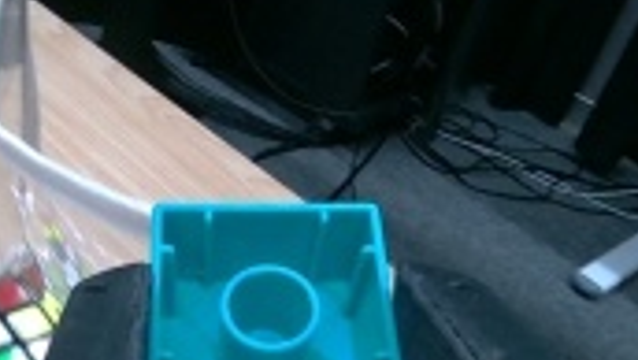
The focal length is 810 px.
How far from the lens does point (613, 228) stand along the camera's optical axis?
1.947 metres

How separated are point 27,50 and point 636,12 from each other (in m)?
1.978

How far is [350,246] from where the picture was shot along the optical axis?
0.360ft

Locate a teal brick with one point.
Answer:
[272,332]

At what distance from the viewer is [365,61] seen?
1756mm

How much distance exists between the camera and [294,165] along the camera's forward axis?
1812mm

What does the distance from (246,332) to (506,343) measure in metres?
0.036

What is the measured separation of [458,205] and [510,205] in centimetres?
13.5

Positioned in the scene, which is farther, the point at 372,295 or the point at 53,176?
the point at 53,176

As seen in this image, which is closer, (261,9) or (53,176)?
(53,176)

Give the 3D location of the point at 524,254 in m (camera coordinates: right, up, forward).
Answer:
(0.424, -0.160, 1.763)

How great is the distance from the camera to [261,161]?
5.866 ft

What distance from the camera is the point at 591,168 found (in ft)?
7.051

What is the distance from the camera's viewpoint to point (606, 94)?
6.899 ft

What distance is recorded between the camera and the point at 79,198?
7.97 inches

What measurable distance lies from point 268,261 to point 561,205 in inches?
76.51

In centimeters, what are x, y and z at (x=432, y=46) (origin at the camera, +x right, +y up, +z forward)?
(25.8, 31.0, 201.9)
